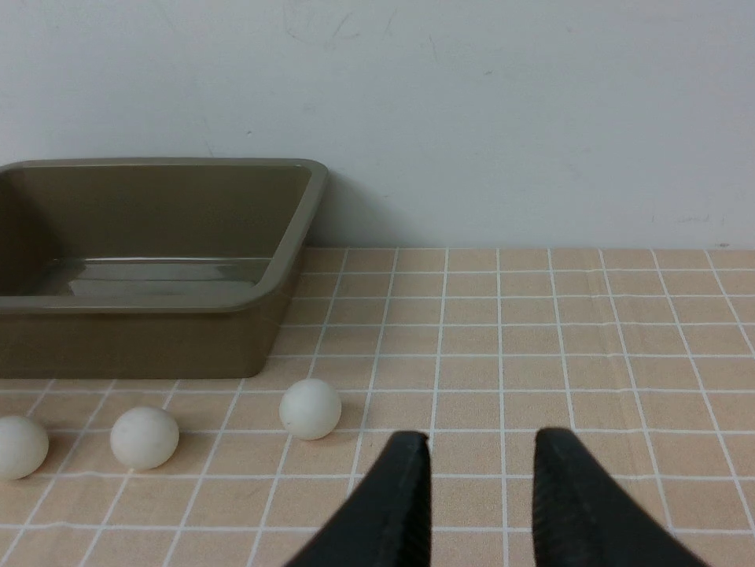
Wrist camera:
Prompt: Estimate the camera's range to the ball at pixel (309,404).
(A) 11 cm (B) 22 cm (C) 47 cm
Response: C

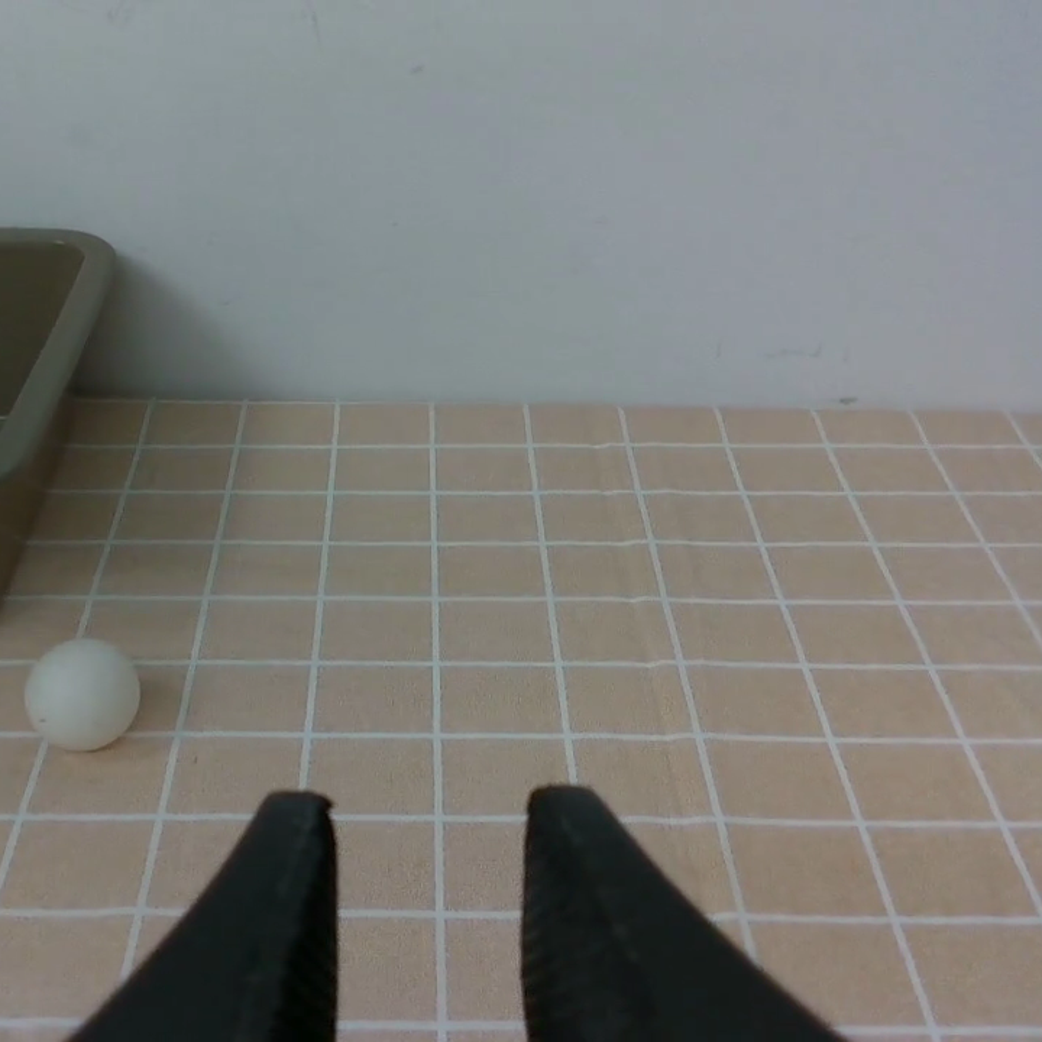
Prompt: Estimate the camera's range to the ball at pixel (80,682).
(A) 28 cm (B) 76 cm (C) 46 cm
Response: C

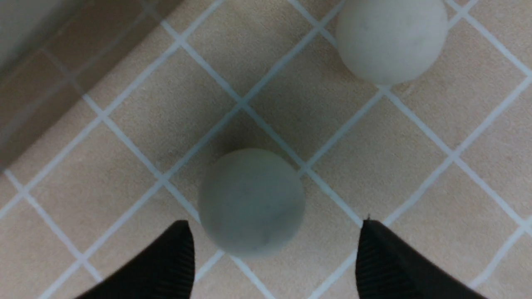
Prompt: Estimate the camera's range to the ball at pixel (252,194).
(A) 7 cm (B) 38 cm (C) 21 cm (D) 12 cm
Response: D

